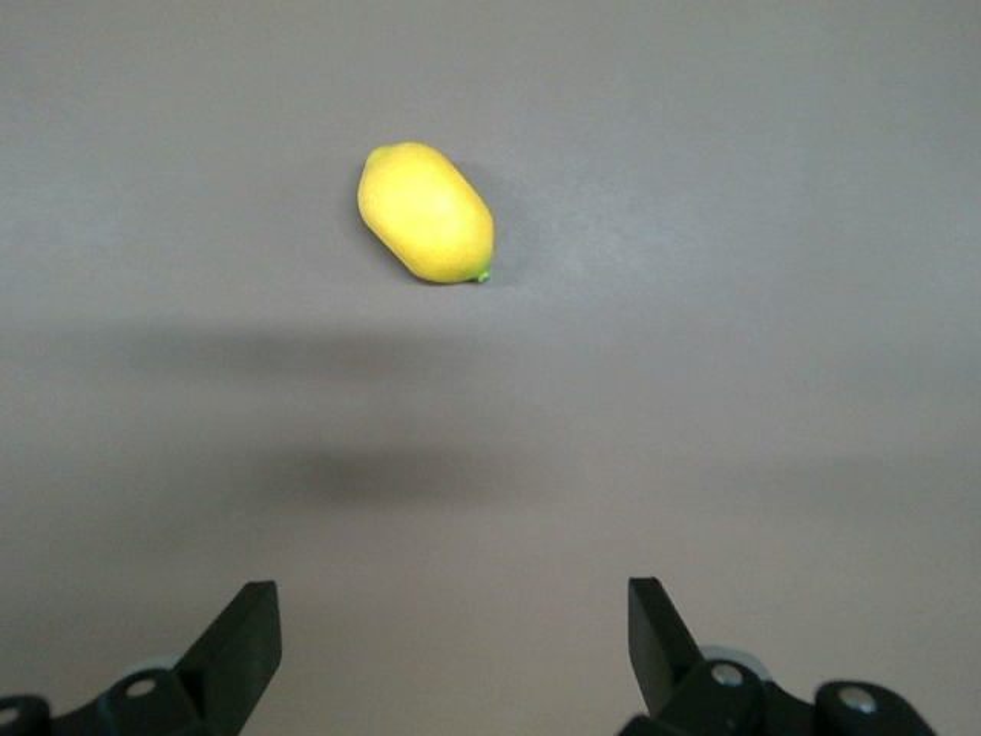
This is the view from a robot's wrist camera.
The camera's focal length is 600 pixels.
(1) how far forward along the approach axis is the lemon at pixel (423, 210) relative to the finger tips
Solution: 16.7 centimeters from the fingertips.
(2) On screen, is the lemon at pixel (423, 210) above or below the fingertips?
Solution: The lemon at pixel (423, 210) appears above the fingertips in the photo.
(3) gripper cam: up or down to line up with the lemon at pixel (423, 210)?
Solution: Direction: up.
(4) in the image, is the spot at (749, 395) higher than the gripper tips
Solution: Yes.
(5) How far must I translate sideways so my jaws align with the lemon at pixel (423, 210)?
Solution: 2.5 centimeters left or so.
